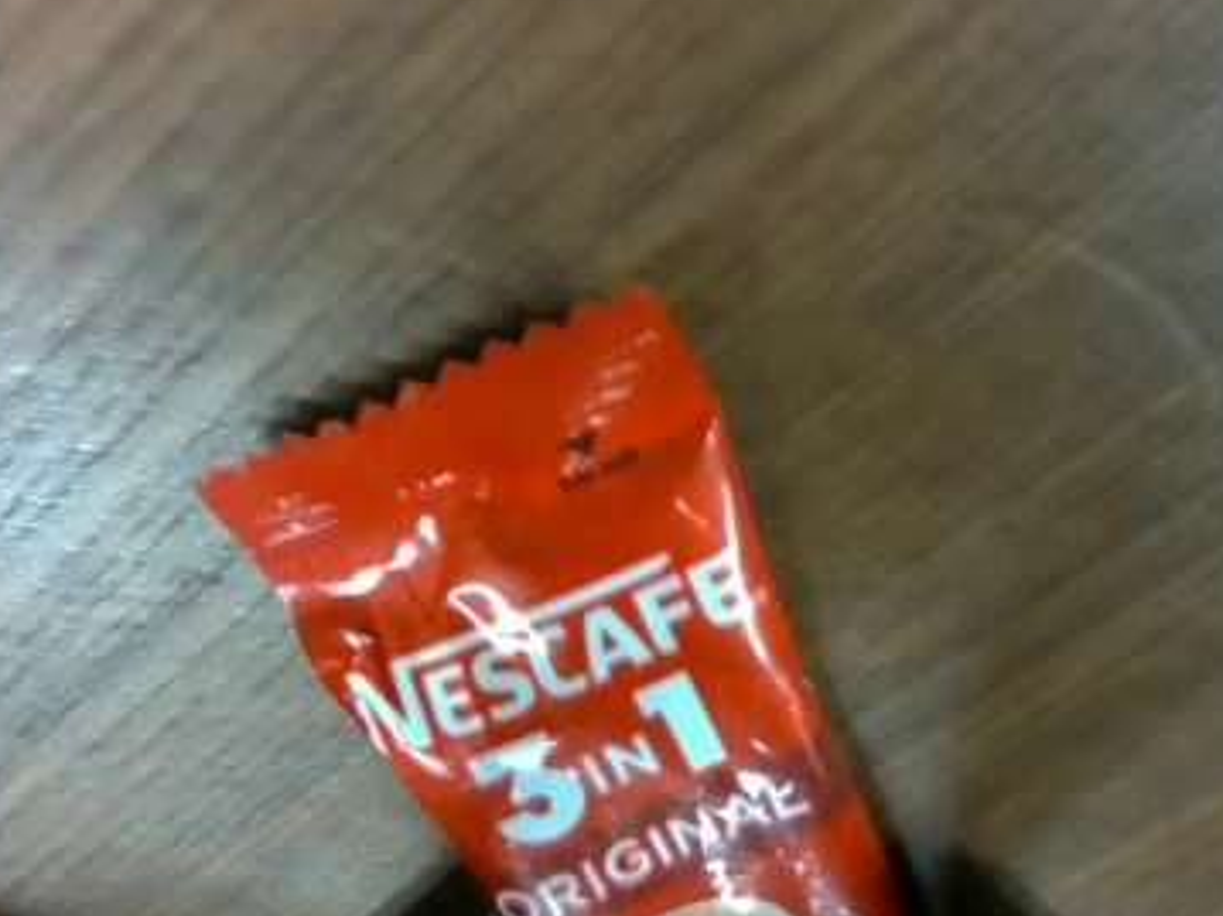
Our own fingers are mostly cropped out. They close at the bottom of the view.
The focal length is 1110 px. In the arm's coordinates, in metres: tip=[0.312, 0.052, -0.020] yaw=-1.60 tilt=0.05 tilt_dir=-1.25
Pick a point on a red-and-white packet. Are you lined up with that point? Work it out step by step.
Red-and-white packet: pixel (497, 538)
Spot straight below the gripper: (708, 908)
Offset right in the image ≈ -0.013 m
Offset up in the image ≈ 0.041 m
Image right, in the arm's axes = (cos(yaw), sin(yaw)) = (cos(-1.60), sin(-1.60)) = (-0.029, -1.000)
Image up, in the arm's axes = (-sin(yaw), cos(yaw)) = (1.000, -0.029)
Move = offset right × image right + offset up × image up = -0.013 × (-0.029, -1.000) + 0.041 × (1.000, -0.029) = (0.041, 0.012) m
New position = tip + move = (0.312, 0.052) + (0.041, 0.012) = (0.353, 0.064) m
Distance to move = √(0.041² + 0.012²) = 0.043 m
Lined up (within 0.02 m)? 0.043 ≥ 0.02, so no
